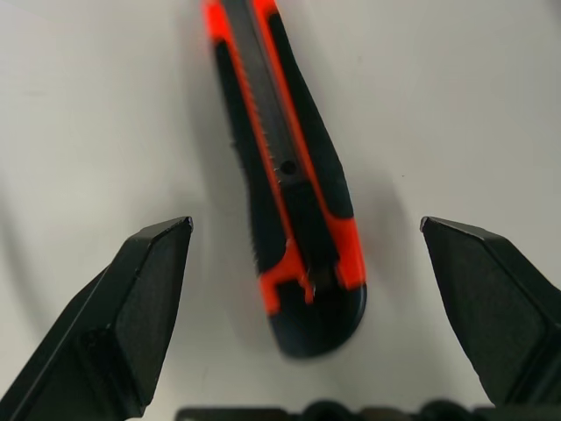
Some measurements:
The knife at x=289, y=193 is how far from the camera? A rough figure will do. Tell me briefly. The depth is 11cm.
The spot at x=13, y=245 is how far from the camera? A rough figure will do. Tell me briefly. The depth is 12cm.
The spot at x=317, y=132 is how far from the camera? A rough figure will do. Tell me briefly. The depth is 12cm.
The spot at x=493, y=288 is how far from the camera? A rough figure will do. Tell me briefly. The depth is 7cm.
The spot at x=533, y=396 is how far from the camera? A rough figure will do. Tell me briefly. The depth is 6cm.
The spot at x=158, y=132 is how far from the camera? A rough figure will do. Tell me briefly. The depth is 13cm.
How far from the camera would you say the spot at x=202, y=195 is? A rough figure will do. Tell me briefly. Somewhere near 12cm.
The spot at x=458, y=289 is how far from the camera? A rough figure will do. Tell me briefly. Estimated at 9cm.
